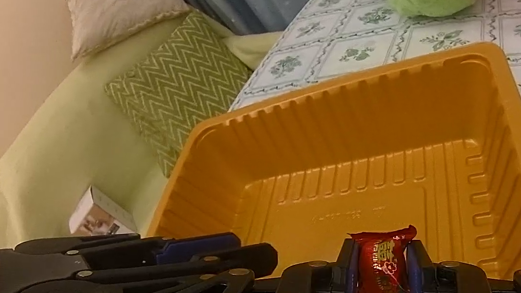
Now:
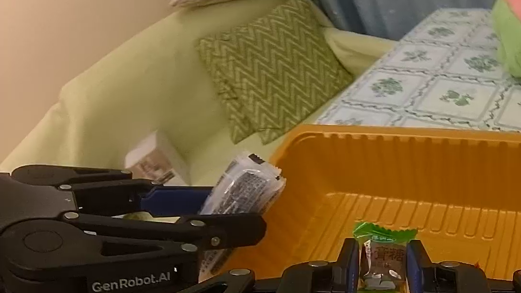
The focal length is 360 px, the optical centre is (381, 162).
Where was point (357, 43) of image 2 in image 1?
[260, 43]
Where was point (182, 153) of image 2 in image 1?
[121, 203]
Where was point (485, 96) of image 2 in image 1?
[385, 44]
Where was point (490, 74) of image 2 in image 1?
[386, 23]
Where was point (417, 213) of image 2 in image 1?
[339, 176]
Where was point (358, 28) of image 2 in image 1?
[259, 29]
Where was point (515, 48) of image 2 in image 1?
out of view
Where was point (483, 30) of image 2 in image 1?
out of view
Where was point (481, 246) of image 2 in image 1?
[414, 189]
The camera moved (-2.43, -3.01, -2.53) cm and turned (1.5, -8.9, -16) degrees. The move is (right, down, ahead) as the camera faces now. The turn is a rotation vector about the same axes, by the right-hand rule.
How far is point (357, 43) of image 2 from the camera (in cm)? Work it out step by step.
Match in image 1: (260, 43)
Lens distortion: too large to triangulate
Depth by eye ≈ 107.9 cm
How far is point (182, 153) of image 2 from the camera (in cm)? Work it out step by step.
Match in image 1: (121, 203)
Lens distortion: too large to triangulate
Depth by eye ≈ 109.4 cm
